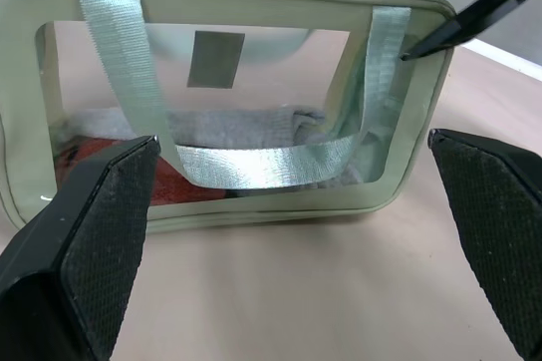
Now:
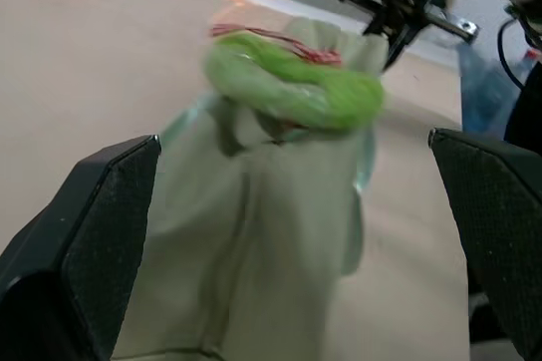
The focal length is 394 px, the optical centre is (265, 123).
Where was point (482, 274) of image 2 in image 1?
on the gripper
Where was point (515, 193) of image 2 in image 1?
on the gripper
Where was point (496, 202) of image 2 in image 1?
on the gripper
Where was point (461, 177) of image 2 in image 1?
on the gripper
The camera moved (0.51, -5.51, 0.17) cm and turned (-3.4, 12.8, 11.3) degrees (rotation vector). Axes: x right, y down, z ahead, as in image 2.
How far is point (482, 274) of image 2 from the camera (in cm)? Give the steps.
Match in image 1: it moves with the camera, so can't triangulate
Estimated depth ≈ 8.0 cm
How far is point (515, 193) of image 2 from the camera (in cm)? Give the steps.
Match in image 1: it moves with the camera, so can't triangulate
Estimated depth ≈ 7.0 cm
